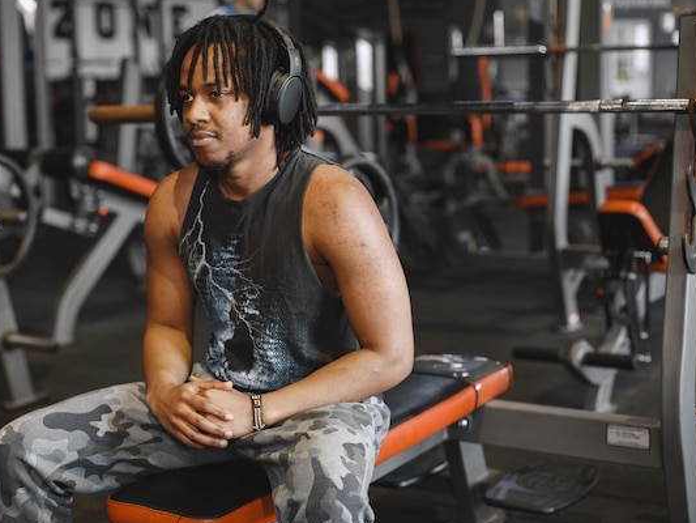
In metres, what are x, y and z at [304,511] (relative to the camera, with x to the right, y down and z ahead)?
(-0.05, 0.31, 1.24)

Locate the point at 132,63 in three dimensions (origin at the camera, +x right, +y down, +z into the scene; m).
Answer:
(-0.84, -0.77, 3.90)

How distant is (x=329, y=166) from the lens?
1468mm

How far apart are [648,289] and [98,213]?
6.95ft

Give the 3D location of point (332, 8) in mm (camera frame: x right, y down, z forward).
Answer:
(-163, -2630, 10409)

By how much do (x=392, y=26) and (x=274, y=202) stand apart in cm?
876

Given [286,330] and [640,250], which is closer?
[286,330]

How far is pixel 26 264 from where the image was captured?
5.74 meters

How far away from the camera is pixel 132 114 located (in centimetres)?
218

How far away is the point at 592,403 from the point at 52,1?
659 cm

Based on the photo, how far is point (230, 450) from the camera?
1.42 meters

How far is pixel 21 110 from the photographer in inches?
207

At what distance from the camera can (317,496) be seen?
1.24 metres

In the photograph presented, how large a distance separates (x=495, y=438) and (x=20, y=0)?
4.86m

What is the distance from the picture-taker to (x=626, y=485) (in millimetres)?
2268

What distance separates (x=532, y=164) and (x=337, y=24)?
5.86m

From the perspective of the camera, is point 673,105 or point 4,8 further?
point 4,8

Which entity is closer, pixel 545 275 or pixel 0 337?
pixel 0 337

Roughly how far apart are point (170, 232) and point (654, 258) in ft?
5.67

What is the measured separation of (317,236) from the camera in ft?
4.58

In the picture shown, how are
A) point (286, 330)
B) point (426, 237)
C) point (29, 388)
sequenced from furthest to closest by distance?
point (426, 237)
point (29, 388)
point (286, 330)

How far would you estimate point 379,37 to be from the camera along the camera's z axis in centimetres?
578

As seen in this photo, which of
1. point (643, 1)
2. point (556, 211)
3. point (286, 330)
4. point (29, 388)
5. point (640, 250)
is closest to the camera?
point (286, 330)
